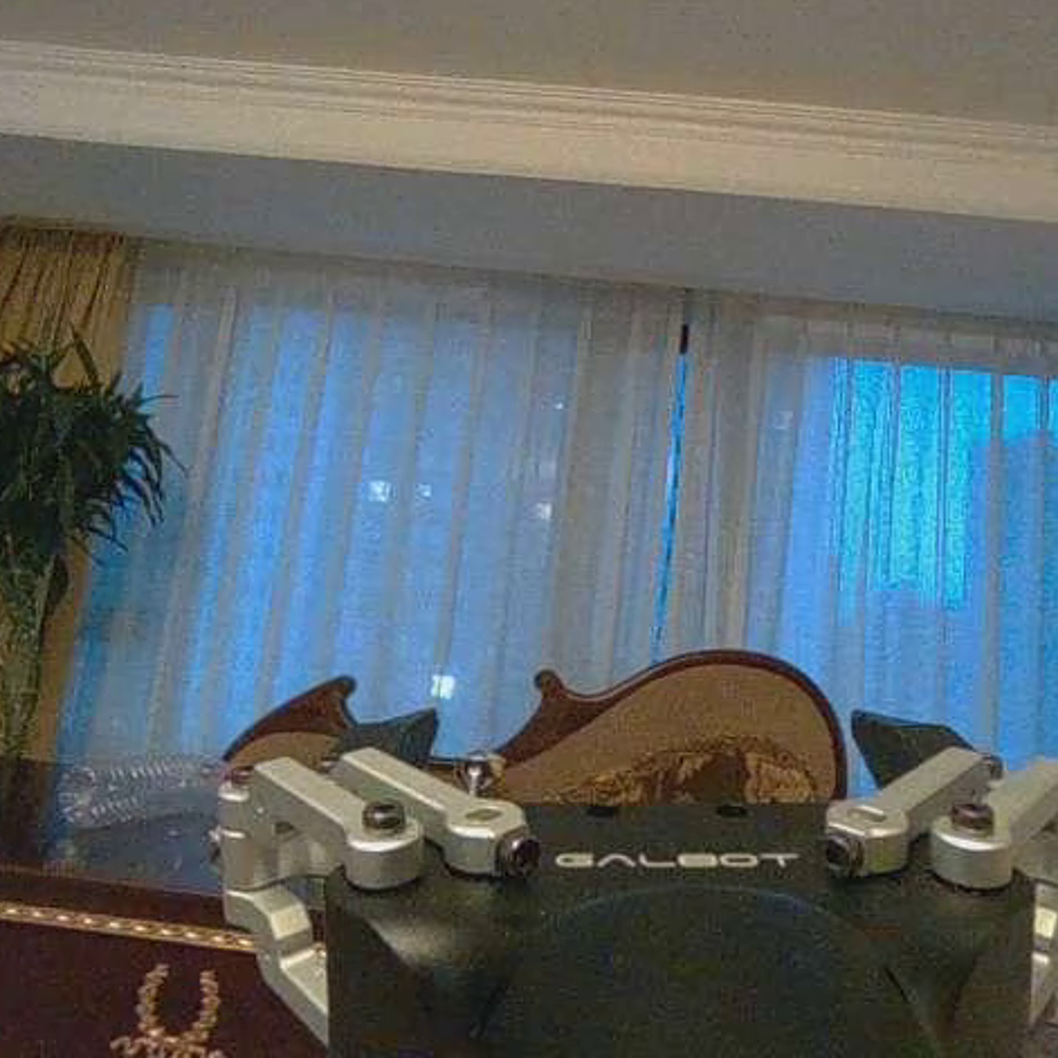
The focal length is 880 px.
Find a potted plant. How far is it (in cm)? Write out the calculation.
Position in the image: (25, 452)
Opposite edges: (31, 344), (31, 728)
Size in the image = 728 - 344 = 384 px
Actual size ≈ 105.3 cm
Depth = focal length * actual size / size in the image = 880 * 105.3 / 384 = 241.3 cm
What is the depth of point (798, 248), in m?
2.56
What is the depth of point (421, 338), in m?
3.21
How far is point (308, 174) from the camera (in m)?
2.44
